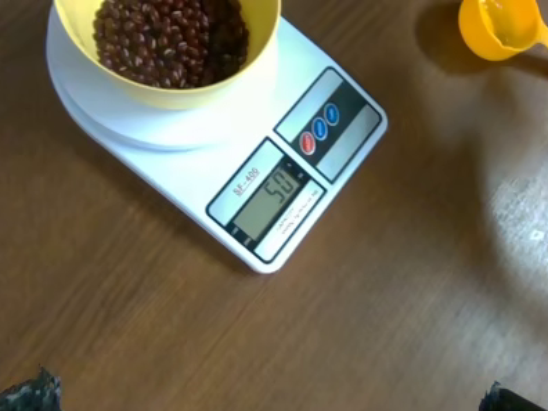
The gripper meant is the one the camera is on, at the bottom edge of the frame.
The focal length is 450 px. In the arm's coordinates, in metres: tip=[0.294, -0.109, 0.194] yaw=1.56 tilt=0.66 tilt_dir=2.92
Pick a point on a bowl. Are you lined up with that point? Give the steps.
Bowl: at (258, 21)
Spot straight below the gripper: (223, 357)
Error right in the picture ≈ 0.011 m
Error up in the picture ≈ 0.200 m
Picture right, in the arm's axes = (cos(yaw), sin(yaw)) = (cos(1.56), sin(1.56)) = (0.011, 1.000)
Picture up, in the arm's axes = (-sin(yaw), cos(yaw)) = (-1.000, 0.011)
Move = error right * picture right + error up * picture up = 0.011 * (0.011, 1.000) + 0.200 * (-1.000, 0.011) = (-0.200, 0.013) m
Goal = tip + move = (0.294, -0.109) + (-0.200, 0.013) = (0.094, -0.096) m
Distance to move = sqrt((-0.200)^2 + 0.013^2) = 0.200 m
Lined up (within 0.02 m)? 0.200 >= 0.02, so no
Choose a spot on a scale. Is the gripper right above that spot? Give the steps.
Scale: at (252, 158)
Spot straight below the gripper: (223, 357)
Error right in the picture ≈ 0.014 m
Error up in the picture ≈ 0.129 m
Picture right, in the arm's axes = (cos(yaw), sin(yaw)) = (cos(1.56), sin(1.56)) = (0.011, 1.000)
Picture up, in the arm's axes = (-sin(yaw), cos(yaw)) = (-1.000, 0.011)
Move = error right * picture right + error up * picture up = 0.014 * (0.011, 1.000) + 0.129 * (-1.000, 0.011) = (-0.129, 0.015) m
Goal = tip + move = (0.294, -0.109) + (-0.129, 0.015) = (0.165, -0.094) m
Distance to move = sqrt((-0.129)^2 + 0.015^2) = 0.130 m
Lined up (within 0.02 m)? 0.130 >= 0.02, so no
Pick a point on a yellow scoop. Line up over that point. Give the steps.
Yellow scoop: at (504, 28)
Spot straight below the gripper: (223, 357)
Error right in the picture ≈ 0.213 m
Error up in the picture ≈ 0.255 m
Picture right, in the arm's axes = (cos(yaw), sin(yaw)) = (cos(1.56), sin(1.56)) = (0.011, 1.000)
Picture up, in the arm's axes = (-sin(yaw), cos(yaw)) = (-1.000, 0.011)
Move = error right * picture right + error up * picture up = 0.213 * (0.011, 1.000) + 0.255 * (-1.000, 0.011) = (-0.253, 0.216) m
Goal = tip + move = (0.294, -0.109) + (-0.253, 0.216) = (0.041, 0.107) m
Distance to move = sqrt((-0.253)^2 + 0.216^2) = 0.333 m
Lined up before moving (within 0.02 m)? 0.333 >= 0.02, so no
